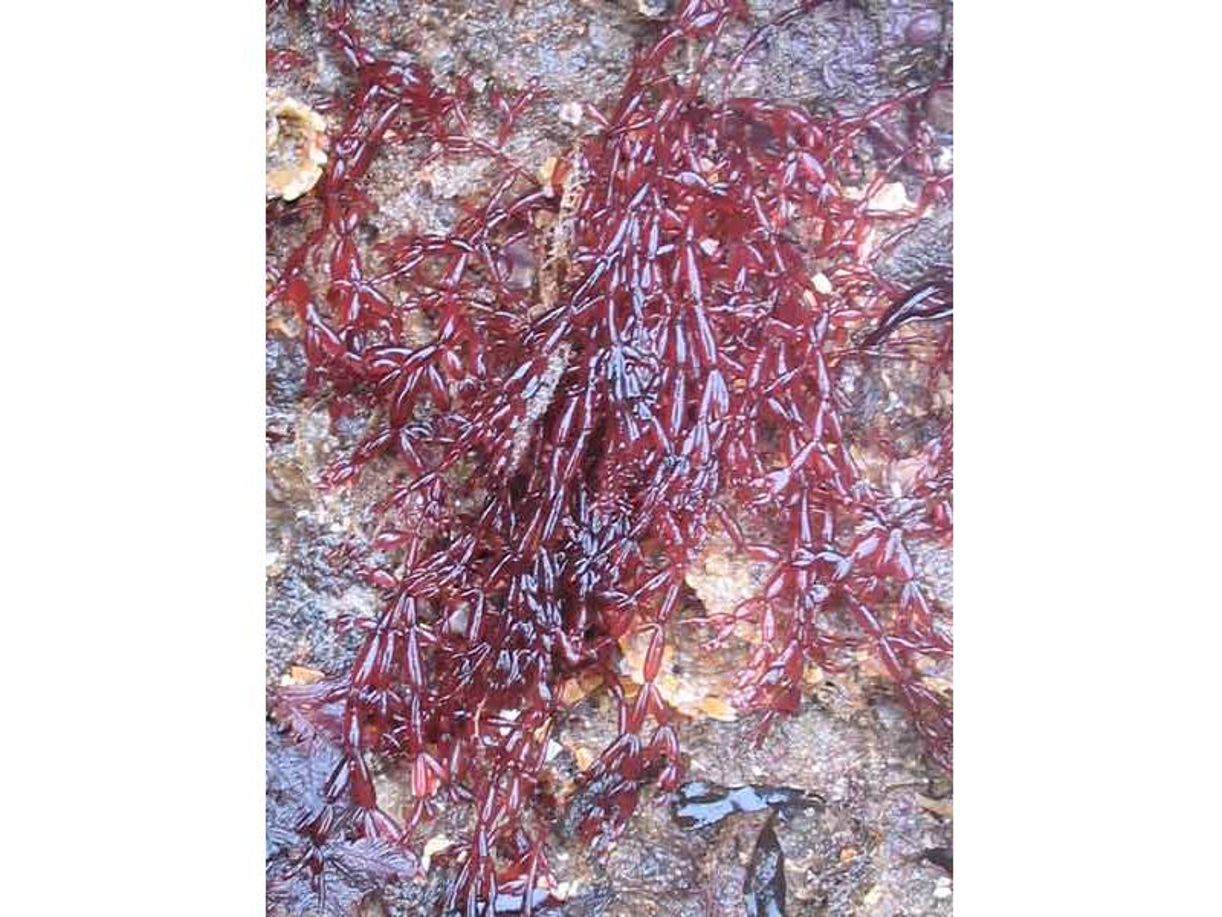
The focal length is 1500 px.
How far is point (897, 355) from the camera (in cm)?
23.6
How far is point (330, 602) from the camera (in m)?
0.24
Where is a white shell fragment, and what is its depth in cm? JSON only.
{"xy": [294, 147], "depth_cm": 24.2}
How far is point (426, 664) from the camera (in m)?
0.24
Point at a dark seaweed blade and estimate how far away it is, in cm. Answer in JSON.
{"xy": [732, 801], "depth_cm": 23.9}
